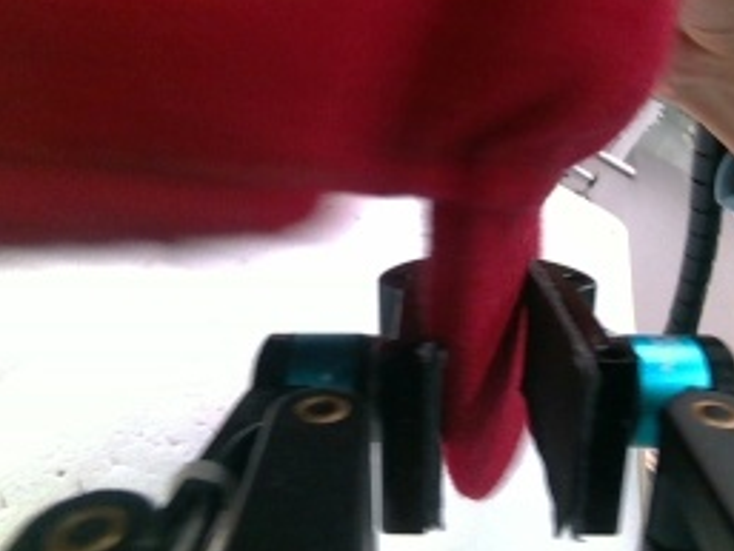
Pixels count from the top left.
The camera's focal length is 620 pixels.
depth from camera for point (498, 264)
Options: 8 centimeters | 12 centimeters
8 centimeters
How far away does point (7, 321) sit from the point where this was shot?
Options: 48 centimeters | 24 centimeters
24 centimeters
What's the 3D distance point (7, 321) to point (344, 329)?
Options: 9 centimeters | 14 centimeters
14 centimeters
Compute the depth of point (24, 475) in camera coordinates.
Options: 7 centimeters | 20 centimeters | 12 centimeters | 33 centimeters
20 centimeters
